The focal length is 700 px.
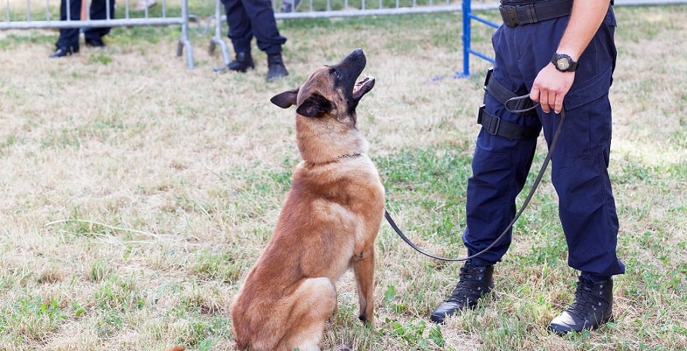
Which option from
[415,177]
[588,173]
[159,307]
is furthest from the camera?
[415,177]

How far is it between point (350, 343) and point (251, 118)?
139 inches

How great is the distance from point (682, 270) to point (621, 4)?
5.79 m

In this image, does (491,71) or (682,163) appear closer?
(491,71)

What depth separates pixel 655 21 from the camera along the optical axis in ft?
32.3

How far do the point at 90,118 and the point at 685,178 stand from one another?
15.6 ft

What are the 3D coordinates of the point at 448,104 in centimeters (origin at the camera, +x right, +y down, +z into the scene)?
(95, -64, 636)

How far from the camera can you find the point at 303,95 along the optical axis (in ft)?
10.2

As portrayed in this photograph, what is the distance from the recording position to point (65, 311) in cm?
327

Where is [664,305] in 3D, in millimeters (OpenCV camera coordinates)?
(1428, 579, 3129)

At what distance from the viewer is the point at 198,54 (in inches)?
348

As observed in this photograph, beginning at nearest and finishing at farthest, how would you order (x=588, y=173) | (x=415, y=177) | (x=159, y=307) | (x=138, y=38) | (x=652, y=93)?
1. (x=588, y=173)
2. (x=159, y=307)
3. (x=415, y=177)
4. (x=652, y=93)
5. (x=138, y=38)

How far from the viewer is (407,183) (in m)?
4.75

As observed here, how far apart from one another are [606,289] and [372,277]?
3.27 feet

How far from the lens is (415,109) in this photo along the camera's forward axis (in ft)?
20.9

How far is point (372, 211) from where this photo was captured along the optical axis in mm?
2934

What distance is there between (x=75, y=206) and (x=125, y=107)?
7.33ft

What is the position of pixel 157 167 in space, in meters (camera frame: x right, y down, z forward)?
(-1.35, -0.06, 5.08)

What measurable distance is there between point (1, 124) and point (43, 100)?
2.60 feet

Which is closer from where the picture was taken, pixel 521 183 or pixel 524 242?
pixel 521 183

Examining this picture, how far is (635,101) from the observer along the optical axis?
6.23 m

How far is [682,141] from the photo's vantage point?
512 centimetres

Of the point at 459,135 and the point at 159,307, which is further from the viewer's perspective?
the point at 459,135
